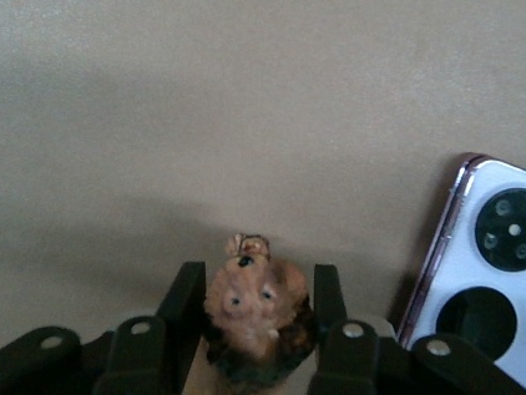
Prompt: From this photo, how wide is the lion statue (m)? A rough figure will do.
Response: 0.03 m

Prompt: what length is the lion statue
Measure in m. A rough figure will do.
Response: 0.04 m

